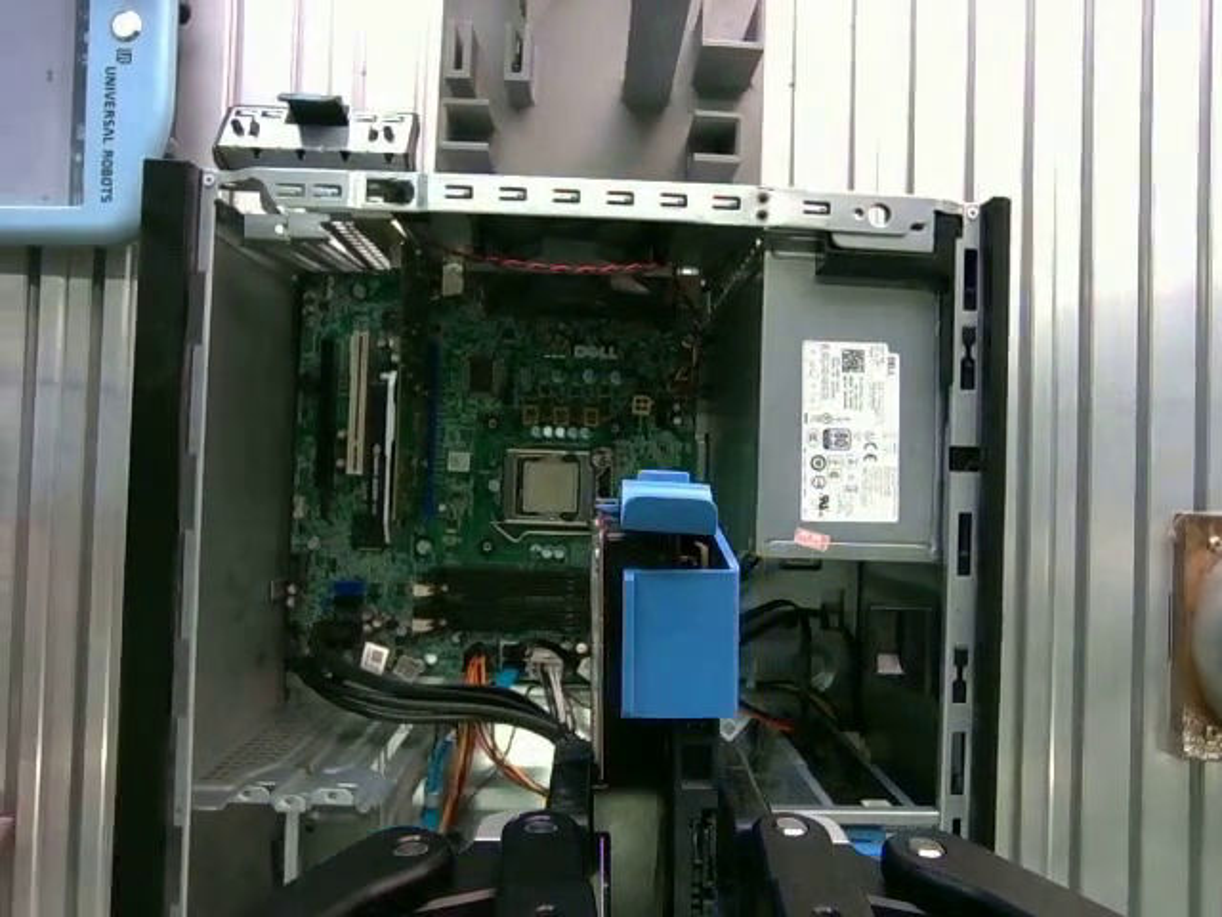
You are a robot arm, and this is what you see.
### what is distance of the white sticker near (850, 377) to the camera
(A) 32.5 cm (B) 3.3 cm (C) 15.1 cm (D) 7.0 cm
(A)

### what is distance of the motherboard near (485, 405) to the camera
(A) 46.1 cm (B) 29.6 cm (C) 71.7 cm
(A)

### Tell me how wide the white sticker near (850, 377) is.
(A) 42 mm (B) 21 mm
(A)

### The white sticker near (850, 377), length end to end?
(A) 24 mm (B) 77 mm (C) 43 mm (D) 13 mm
(B)

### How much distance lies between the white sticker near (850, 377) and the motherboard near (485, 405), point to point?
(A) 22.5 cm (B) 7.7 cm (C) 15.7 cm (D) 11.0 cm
(A)

